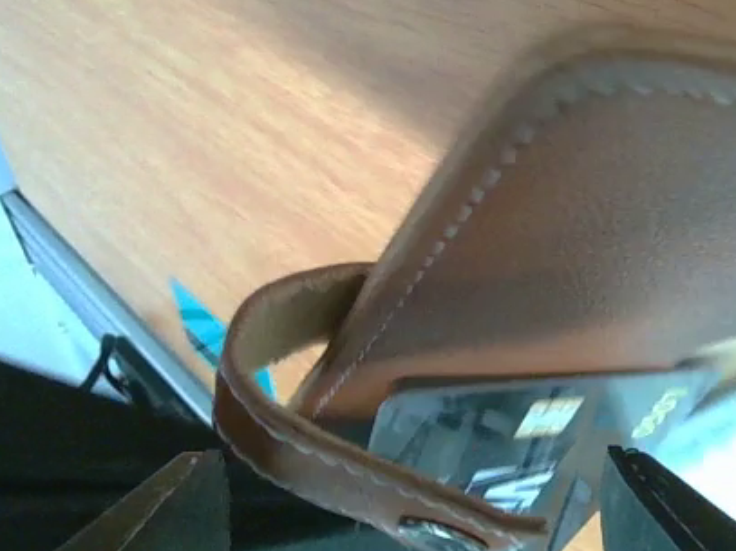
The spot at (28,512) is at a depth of 0.095 meters.
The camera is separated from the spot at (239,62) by 0.203 meters.
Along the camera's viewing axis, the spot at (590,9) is 0.108 meters out.
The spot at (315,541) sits 0.110 meters from the camera.
